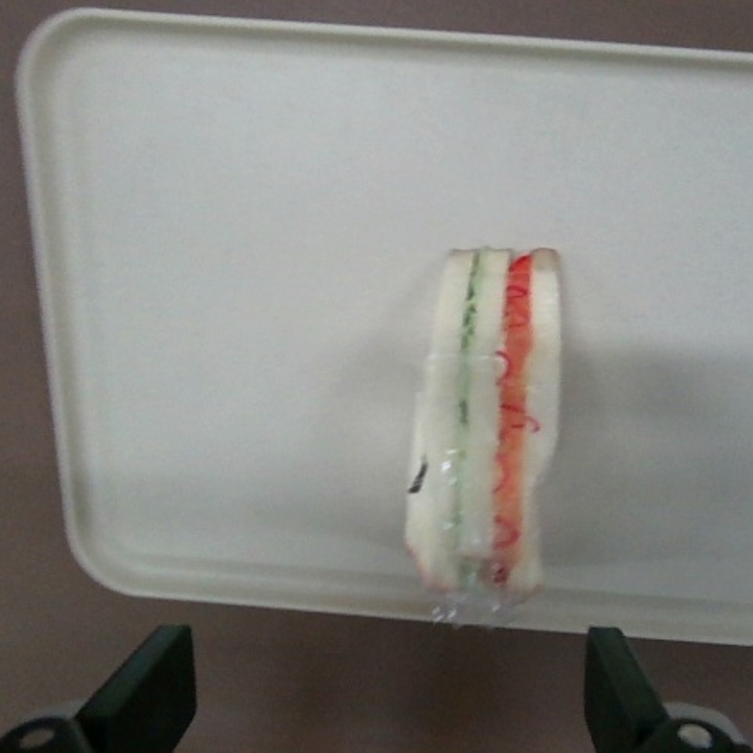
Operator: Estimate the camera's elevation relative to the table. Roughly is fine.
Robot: 30 centimetres
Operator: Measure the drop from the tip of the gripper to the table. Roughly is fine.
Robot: 16 centimetres
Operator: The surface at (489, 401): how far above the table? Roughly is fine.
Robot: 6 centimetres
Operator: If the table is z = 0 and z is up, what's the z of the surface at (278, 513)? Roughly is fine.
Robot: 0 centimetres
